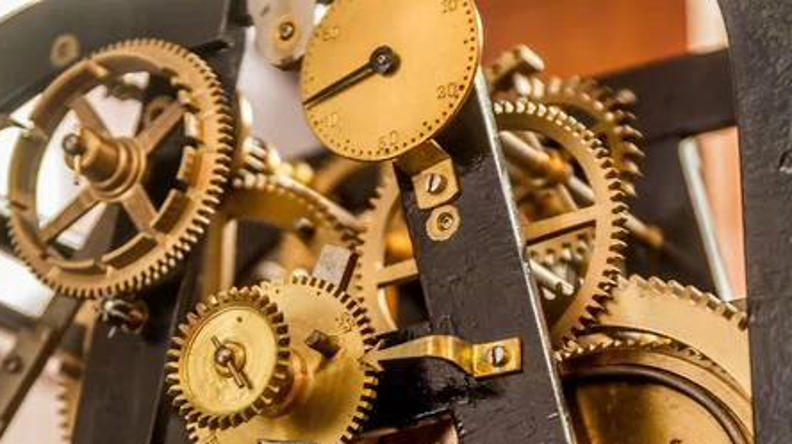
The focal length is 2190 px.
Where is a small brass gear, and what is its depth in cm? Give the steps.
Pixel: (548, 234)
Edges: (355, 273), (623, 205)
Apparent size = sqrt((623 - 355)**2 + (273 - 205)**2) = 276 px
Real size ~ 17.4 cm
Depth = focal length * real size / apparent size = 2190 * 17.4 / 276 = 138.1 cm
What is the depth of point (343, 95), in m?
1.331
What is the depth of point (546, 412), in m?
1.234
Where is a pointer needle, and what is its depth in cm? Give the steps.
Pixel: (366, 70)
Edges: (304, 104), (395, 54)
Apparent size = sqrt((395 - 304)**2 + (104 - 54)**2) = 104 px
Real size ~ 6.2 cm
Depth = focal length * real size / apparent size = 2190 * 6.2 / 104 = 130.6 cm
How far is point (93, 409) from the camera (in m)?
1.454
